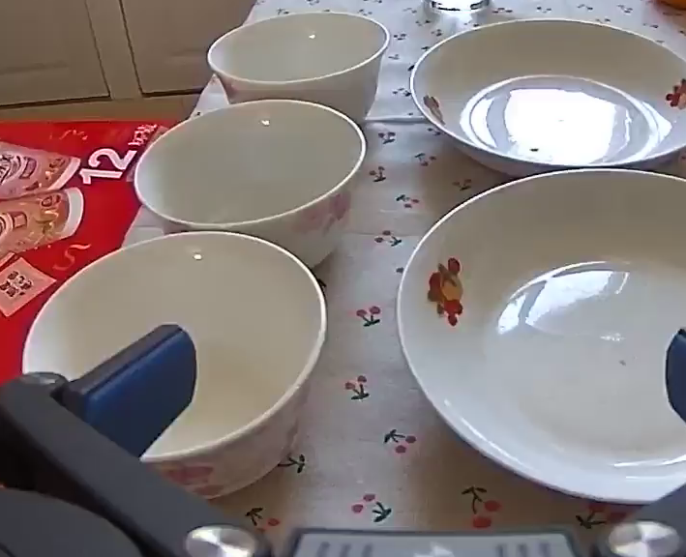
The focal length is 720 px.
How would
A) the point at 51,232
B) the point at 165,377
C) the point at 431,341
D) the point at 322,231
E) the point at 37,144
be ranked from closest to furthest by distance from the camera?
the point at 165,377
the point at 431,341
the point at 322,231
the point at 51,232
the point at 37,144

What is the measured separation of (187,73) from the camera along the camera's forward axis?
4.764ft

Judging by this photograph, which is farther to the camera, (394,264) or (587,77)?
(587,77)

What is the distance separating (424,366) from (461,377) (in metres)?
0.021

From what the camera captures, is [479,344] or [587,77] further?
[587,77]

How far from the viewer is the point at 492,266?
0.310 metres

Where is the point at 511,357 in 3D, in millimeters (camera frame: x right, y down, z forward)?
(67, 33, 284)

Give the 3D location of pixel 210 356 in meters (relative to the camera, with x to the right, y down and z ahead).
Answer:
(-0.054, 0.032, 0.290)

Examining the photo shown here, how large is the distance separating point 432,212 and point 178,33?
1.185 m

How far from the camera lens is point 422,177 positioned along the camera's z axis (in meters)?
0.391

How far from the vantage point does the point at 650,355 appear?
276 millimetres

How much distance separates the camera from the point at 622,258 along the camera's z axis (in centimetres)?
31.4

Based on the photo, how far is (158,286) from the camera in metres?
0.283

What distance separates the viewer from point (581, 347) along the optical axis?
28.4 cm

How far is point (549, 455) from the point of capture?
0.243m

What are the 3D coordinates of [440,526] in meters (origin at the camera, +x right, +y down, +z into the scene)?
(0.031, 0.085, 0.234)

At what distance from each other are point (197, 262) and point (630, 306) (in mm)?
183

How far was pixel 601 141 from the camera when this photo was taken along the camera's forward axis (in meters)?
0.393

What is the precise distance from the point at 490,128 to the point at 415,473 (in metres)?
0.237

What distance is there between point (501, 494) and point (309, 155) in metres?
0.195

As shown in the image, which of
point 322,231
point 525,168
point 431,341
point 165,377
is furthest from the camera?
point 525,168

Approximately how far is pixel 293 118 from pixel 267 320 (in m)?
0.128

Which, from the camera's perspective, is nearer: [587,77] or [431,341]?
[431,341]
